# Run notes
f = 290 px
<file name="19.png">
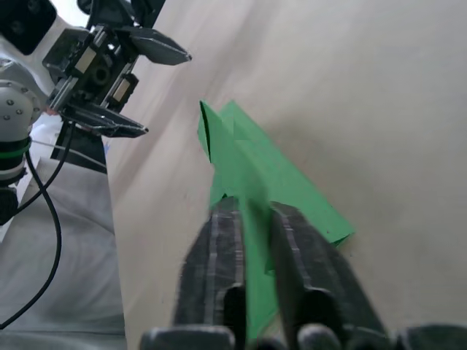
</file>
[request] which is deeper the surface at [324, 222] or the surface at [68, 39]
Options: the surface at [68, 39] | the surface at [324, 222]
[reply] the surface at [68, 39]
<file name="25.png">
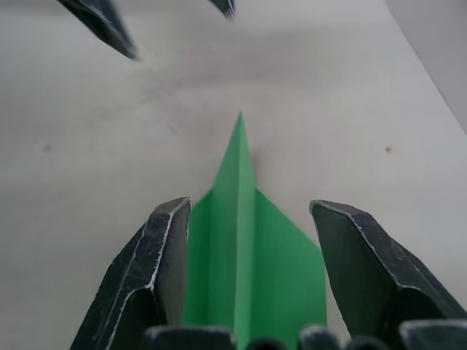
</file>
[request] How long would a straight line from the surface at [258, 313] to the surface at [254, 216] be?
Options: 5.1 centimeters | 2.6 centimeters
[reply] 5.1 centimeters
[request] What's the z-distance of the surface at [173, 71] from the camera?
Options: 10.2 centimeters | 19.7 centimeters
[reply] 19.7 centimeters
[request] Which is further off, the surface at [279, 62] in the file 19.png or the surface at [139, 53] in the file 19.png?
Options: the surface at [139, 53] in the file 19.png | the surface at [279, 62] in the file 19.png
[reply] the surface at [139, 53] in the file 19.png
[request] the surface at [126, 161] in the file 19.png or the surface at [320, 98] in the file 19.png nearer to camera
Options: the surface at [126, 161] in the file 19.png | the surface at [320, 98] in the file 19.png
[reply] the surface at [320, 98] in the file 19.png
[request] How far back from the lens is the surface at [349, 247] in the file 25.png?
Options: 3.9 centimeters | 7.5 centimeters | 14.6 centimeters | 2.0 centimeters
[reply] 7.5 centimeters
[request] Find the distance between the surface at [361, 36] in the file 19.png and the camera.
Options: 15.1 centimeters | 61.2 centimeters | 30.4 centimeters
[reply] 15.1 centimeters
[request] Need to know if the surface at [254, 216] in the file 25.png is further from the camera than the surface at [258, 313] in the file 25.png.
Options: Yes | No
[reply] Yes
